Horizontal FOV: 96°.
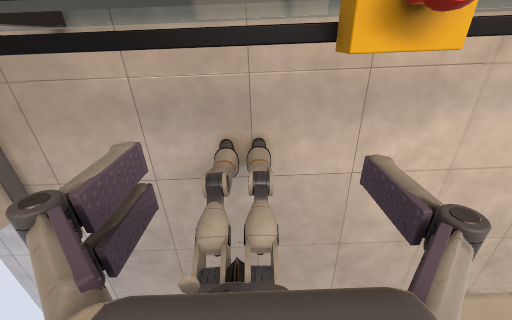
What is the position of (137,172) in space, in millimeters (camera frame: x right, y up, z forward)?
(-60, -6, 117)

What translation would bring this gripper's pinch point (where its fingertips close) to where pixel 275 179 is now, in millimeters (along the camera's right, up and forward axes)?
(110, -103, 1179)

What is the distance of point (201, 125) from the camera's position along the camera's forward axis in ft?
3.800

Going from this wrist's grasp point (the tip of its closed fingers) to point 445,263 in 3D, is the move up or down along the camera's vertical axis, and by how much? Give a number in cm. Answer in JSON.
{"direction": "down", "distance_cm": 2.2}

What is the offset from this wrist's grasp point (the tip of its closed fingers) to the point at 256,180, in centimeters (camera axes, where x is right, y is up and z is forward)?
(0.2, -6.4, 67.9)

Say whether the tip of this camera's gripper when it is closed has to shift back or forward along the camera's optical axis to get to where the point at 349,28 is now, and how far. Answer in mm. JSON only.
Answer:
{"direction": "forward", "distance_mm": 90}

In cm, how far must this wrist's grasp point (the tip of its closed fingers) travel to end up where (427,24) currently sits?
22.2

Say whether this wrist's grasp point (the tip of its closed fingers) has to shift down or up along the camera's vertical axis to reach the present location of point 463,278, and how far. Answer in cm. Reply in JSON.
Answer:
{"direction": "down", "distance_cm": 2.7}

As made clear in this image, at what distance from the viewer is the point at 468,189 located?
1.362 m

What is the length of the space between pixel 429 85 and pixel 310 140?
0.596 m

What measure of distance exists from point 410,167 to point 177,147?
1277 millimetres

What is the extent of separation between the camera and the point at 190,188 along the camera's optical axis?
133.2 cm

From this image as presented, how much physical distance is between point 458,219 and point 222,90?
1.083m

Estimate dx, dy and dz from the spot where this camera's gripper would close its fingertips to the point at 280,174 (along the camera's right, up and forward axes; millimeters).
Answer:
(137, -74, 1164)

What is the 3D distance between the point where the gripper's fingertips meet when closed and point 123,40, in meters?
0.238

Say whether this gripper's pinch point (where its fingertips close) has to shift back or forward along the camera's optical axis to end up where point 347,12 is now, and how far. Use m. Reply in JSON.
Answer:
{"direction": "forward", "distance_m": 0.093}

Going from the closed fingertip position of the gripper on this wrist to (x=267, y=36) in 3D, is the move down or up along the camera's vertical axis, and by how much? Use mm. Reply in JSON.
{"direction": "up", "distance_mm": 144}

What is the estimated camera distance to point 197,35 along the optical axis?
255 millimetres

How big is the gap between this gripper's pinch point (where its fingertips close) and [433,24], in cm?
22.6

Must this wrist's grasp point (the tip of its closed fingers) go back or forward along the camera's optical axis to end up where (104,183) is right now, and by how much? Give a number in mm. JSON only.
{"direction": "back", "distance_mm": 39}
